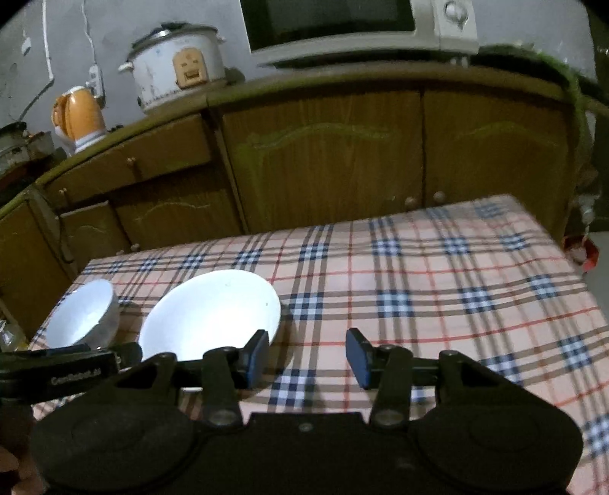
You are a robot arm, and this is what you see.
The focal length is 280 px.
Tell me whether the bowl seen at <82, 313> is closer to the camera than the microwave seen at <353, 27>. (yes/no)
yes
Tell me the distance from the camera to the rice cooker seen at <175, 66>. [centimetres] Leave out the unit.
53.2
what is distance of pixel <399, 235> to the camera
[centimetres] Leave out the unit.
39.8
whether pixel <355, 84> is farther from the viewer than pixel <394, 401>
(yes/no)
yes
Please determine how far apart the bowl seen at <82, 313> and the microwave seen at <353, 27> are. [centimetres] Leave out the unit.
67.4
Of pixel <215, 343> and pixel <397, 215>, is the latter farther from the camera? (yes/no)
yes
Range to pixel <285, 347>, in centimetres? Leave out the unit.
28.7
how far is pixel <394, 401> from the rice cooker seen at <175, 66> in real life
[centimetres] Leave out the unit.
80.3
